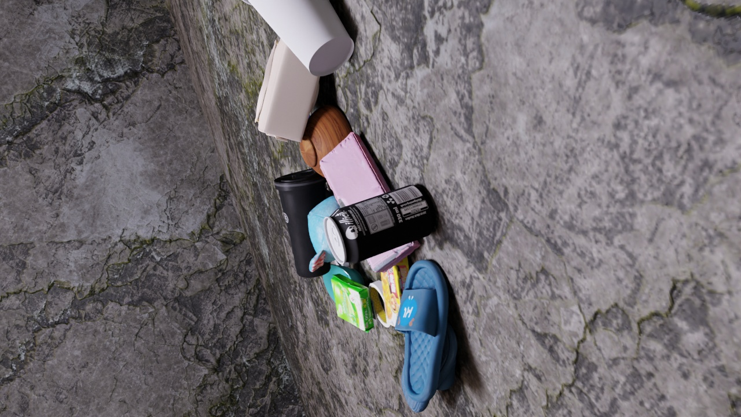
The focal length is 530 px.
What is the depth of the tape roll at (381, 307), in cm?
106.6
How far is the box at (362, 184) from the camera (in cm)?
88.2
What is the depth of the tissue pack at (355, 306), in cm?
111.2
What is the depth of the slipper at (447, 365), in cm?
88.1
